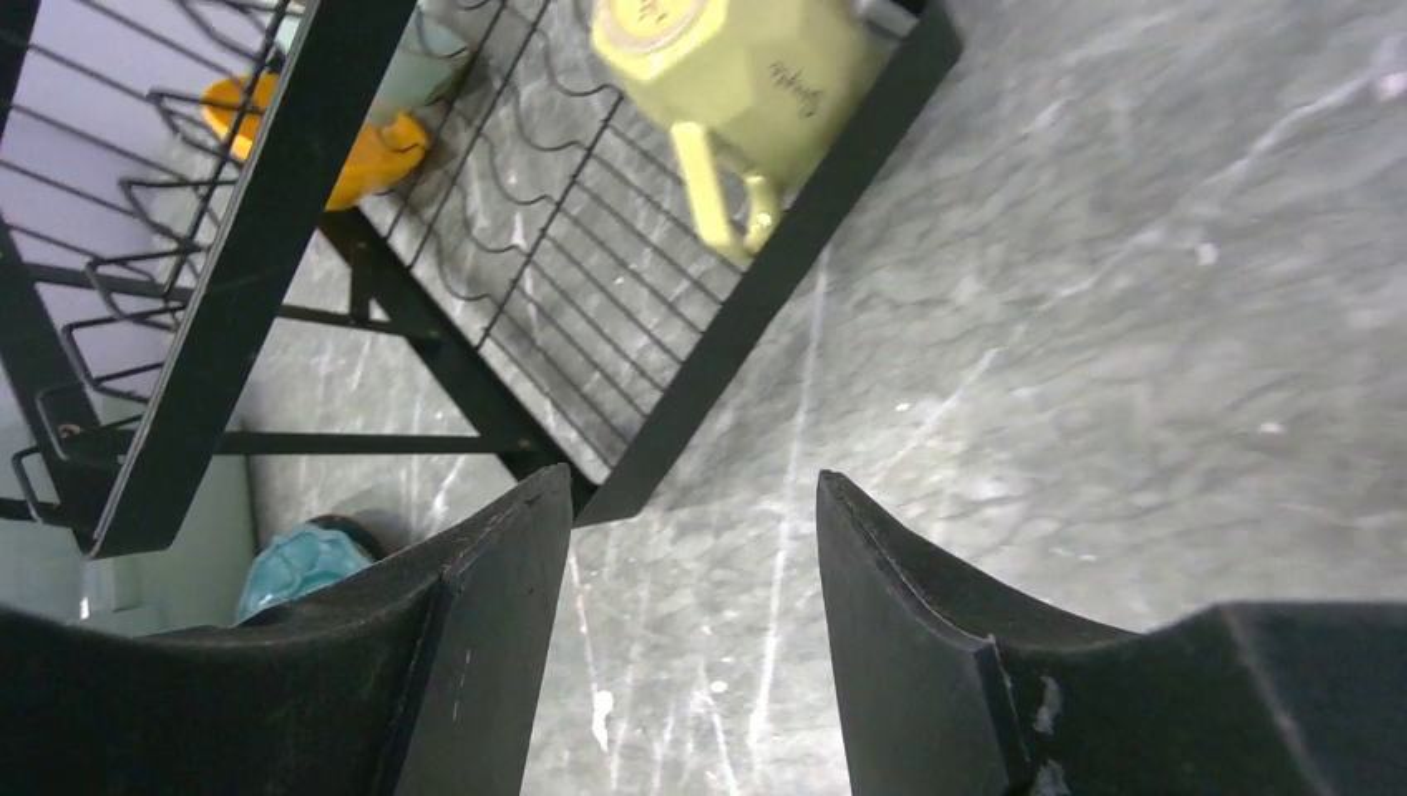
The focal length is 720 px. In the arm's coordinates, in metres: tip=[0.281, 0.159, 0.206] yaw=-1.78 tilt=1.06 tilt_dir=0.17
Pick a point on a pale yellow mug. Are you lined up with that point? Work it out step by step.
Pale yellow mug: pixel (745, 73)
Going straight down, the gripper lands at: (956, 466)
Gap right in the picture ~ -0.035 m
Gap up in the picture ~ 0.135 m
Picture right, in the arm's axes = (cos(yaw), sin(yaw)) = (cos(-1.78), sin(-1.78)) = (-0.208, -0.978)
Picture up, in the arm's axes = (-sin(yaw), cos(yaw)) = (0.978, -0.208)
Move = gap right * picture right + gap up * picture up = -0.035 * (-0.208, -0.978) + 0.135 * (0.978, -0.208) = (0.139, 0.006) m
New position = tip + move = (0.281, 0.159) + (0.139, 0.006) = (0.420, 0.165) m
Length of the move = sqrt(0.139**2 + 0.006**2) = 0.139 m
Lined up (within 0.02 m)? 0.139 >= 0.02, so no
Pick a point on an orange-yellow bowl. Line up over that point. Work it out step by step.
Orange-yellow bowl: pixel (389, 150)
Going straight down, the gripper lands at: (956, 466)
Gap right in the picture ~ -0.331 m
Gap up in the picture ~ 0.196 m
Picture right, in the arm's axes = (cos(yaw), sin(yaw)) = (cos(-1.78), sin(-1.78)) = (-0.208, -0.978)
Picture up, in the arm's axes = (-sin(yaw), cos(yaw)) = (0.978, -0.208)
Move = gap right * picture right + gap up * picture up = -0.331 * (-0.208, -0.978) + 0.196 * (0.978, -0.208) = (0.261, 0.283) m
New position = tip + move = (0.281, 0.159) + (0.261, 0.283) = (0.542, 0.442) m
Length of the move = sqrt(0.261**2 + 0.283**2) = 0.385 m
Lined up before moving (within 0.02 m)? 0.385 >= 0.02, so no
